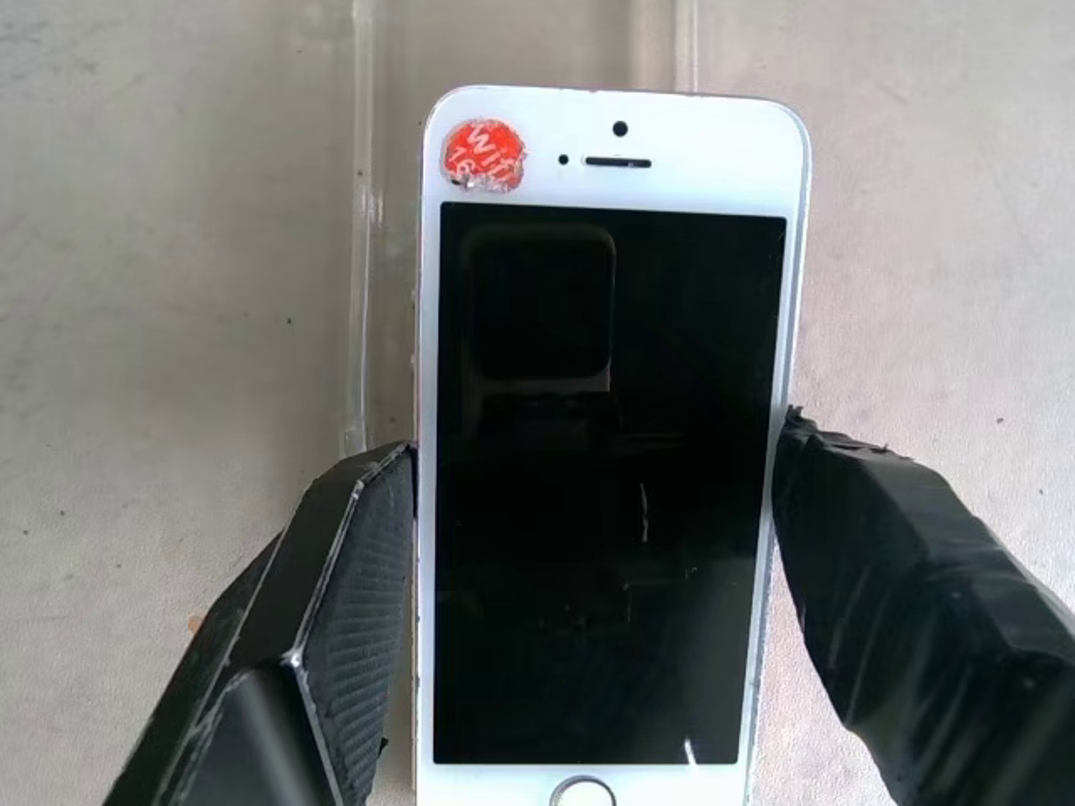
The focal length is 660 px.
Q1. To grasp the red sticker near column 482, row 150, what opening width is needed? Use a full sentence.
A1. From the image, the width of the red sticker near column 482, row 150 is estimated at 0.01 meters.

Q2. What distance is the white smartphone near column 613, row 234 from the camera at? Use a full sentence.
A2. The estimated depth of the white smartphone near column 613, row 234 from the camera is 0.10 meters.

